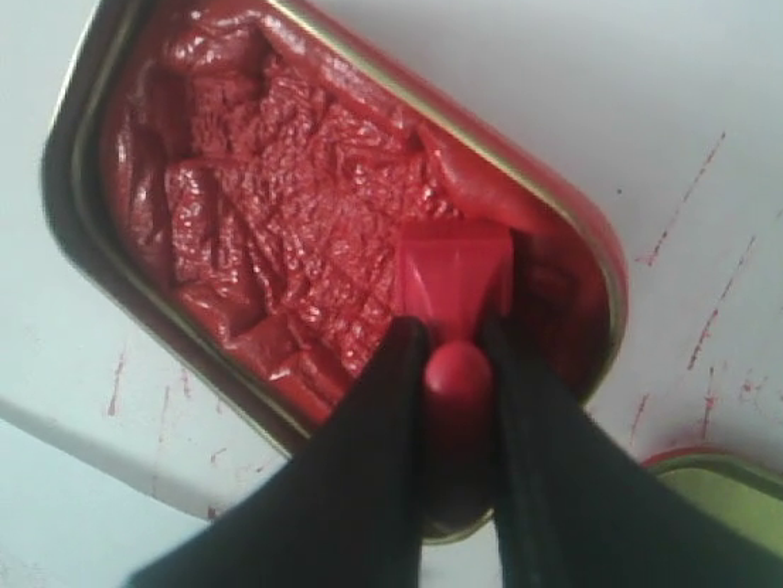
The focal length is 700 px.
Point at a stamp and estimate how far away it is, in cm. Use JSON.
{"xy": [455, 274], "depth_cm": 11.3}
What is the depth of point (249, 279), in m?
0.15
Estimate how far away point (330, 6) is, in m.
0.18
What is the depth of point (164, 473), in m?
0.20
